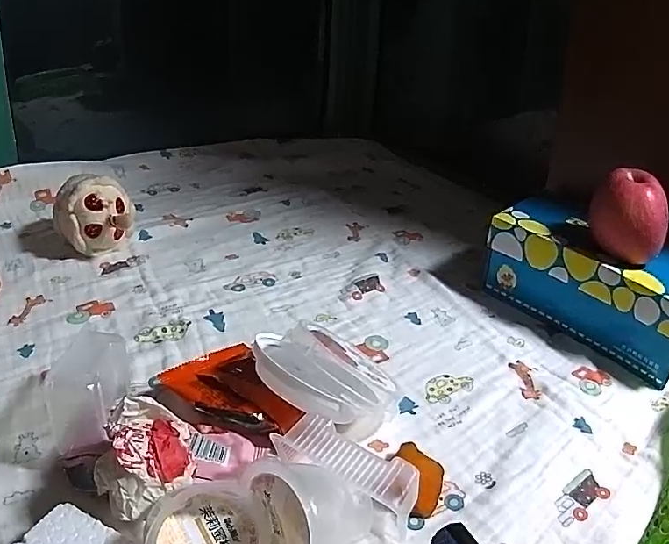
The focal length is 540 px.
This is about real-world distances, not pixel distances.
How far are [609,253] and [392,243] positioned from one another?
10.06 inches

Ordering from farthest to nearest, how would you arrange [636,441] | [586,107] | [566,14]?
[566,14]
[586,107]
[636,441]

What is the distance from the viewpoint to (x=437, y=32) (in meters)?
0.854

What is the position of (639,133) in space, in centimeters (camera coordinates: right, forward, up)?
(35.7, 53.9, 17.1)

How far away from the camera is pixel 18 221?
1.993 ft

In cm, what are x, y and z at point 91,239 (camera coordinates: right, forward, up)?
(-24.7, 52.0, 3.9)

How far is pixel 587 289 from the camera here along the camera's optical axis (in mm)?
463

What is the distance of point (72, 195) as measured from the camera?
0.507 m

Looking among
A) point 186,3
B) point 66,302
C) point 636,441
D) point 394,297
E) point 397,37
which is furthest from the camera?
point 397,37

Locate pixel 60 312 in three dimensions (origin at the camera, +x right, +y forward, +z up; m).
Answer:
(-0.245, 0.443, -0.031)

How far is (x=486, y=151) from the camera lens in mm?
849

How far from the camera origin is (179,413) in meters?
0.353

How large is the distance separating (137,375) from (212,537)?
6.89 inches

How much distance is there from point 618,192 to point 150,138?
642mm

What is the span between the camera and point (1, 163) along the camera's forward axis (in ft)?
1.995

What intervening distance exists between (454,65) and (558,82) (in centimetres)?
19.5

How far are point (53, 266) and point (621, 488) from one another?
0.563 metres

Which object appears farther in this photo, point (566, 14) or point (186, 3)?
point (186, 3)

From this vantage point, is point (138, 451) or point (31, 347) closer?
point (138, 451)

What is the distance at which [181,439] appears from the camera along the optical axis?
26.3cm

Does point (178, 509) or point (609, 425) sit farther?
point (609, 425)

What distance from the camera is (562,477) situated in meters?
0.336

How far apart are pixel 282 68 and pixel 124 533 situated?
806 mm
